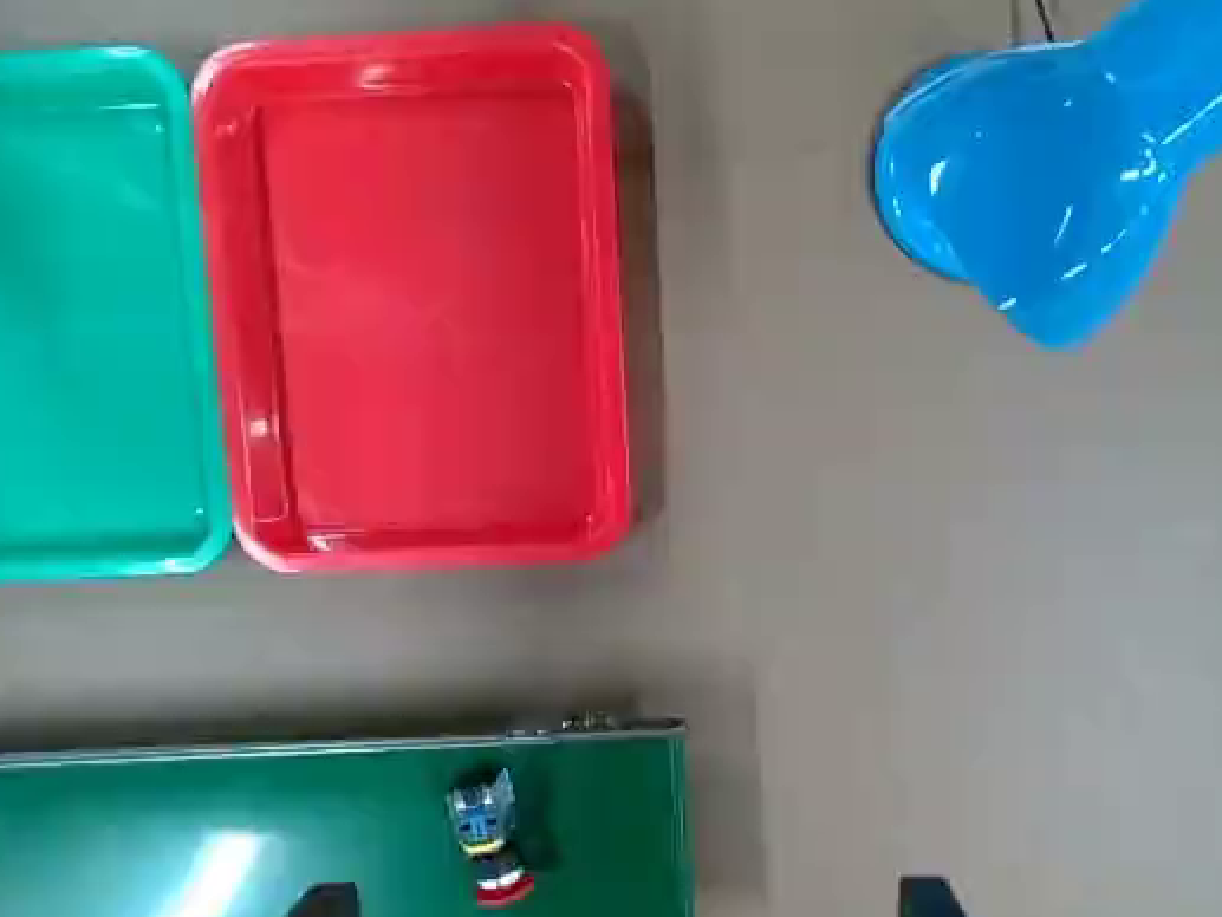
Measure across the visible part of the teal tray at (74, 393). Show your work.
Physical size: about 33.3 cm
Edge pixels: (60, 49), (80, 576)
Apparent size = sqrt((80 - 60)^2 + (576 - 49)^2) = 527 px
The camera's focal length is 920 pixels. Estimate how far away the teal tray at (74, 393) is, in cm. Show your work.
Distance = focal length * physical size / apparent size = 920 * 33.3 / 527 = 58.1 cm
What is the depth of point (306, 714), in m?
0.645
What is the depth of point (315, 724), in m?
0.646
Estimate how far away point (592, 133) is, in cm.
55.6
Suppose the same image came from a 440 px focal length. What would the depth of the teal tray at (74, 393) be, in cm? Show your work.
Distance = focal length * physical size / apparent size = 440 * 33.3 / 527 = 27.8 cm
